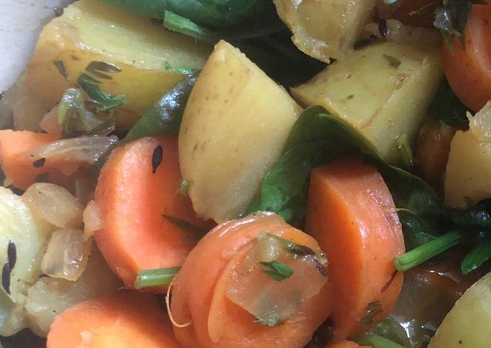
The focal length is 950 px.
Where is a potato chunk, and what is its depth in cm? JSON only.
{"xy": [231, 133], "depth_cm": 17.5}
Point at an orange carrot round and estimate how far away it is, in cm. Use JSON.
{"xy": [356, 242], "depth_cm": 17.0}
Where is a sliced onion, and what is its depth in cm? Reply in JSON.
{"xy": [74, 149], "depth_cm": 19.0}
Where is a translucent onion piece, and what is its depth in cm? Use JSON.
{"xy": [273, 290], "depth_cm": 16.5}
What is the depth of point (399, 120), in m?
0.175
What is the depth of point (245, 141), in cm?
17.5
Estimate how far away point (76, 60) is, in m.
0.187
